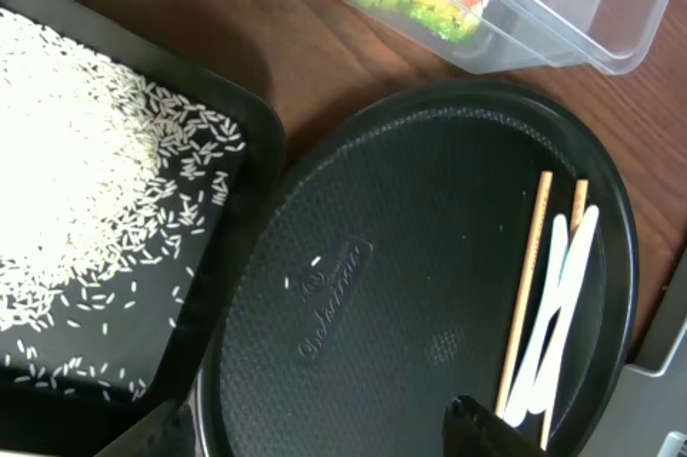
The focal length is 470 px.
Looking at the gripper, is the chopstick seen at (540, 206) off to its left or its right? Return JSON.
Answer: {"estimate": "right"}
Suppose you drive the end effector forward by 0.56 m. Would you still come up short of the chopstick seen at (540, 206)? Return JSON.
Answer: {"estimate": false}
